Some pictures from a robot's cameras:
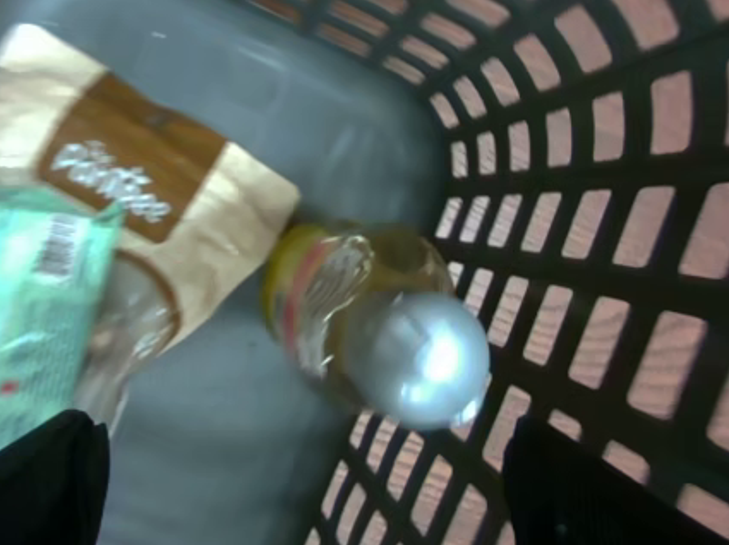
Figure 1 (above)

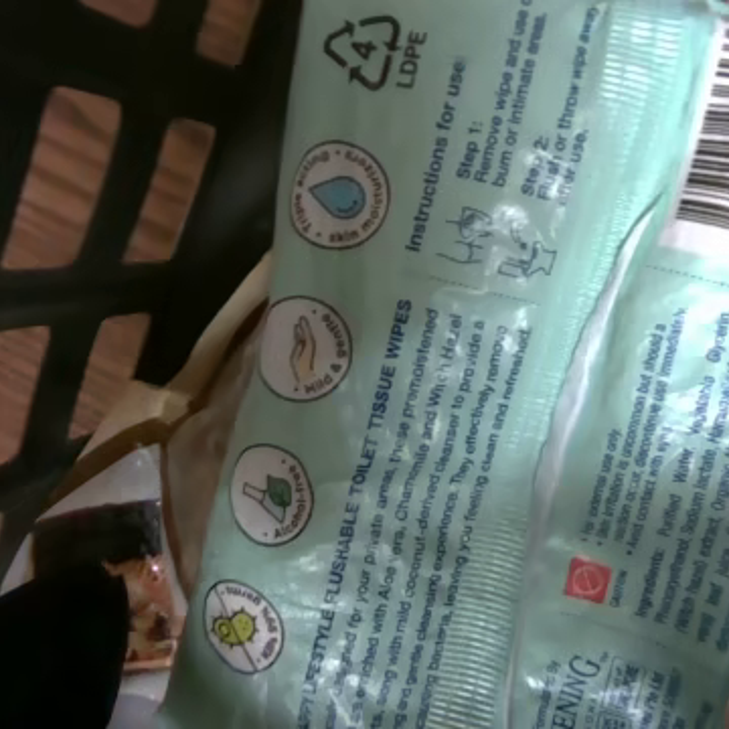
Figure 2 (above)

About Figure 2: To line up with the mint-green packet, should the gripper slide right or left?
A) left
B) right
B

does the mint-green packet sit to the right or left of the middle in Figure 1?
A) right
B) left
B

